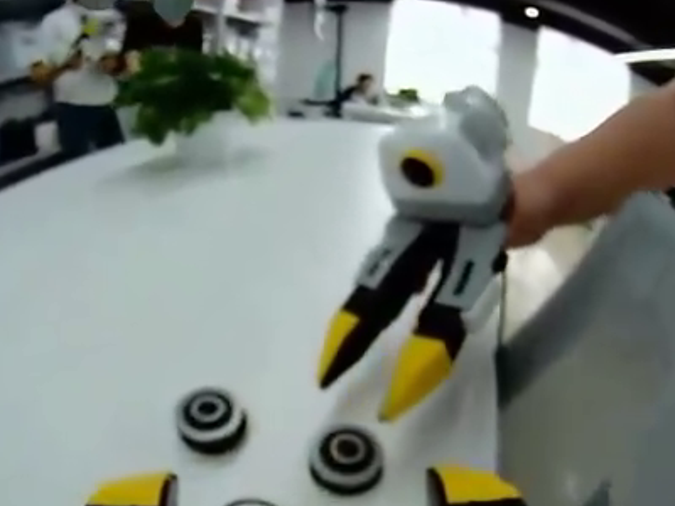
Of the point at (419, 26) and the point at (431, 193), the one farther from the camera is the point at (419, 26).
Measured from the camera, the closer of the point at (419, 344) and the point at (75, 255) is the point at (419, 344).
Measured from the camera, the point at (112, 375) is 21.8 centimeters away.
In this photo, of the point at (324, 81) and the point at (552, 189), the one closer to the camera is the point at (552, 189).
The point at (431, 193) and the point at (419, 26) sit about 515.8 centimeters from each other.
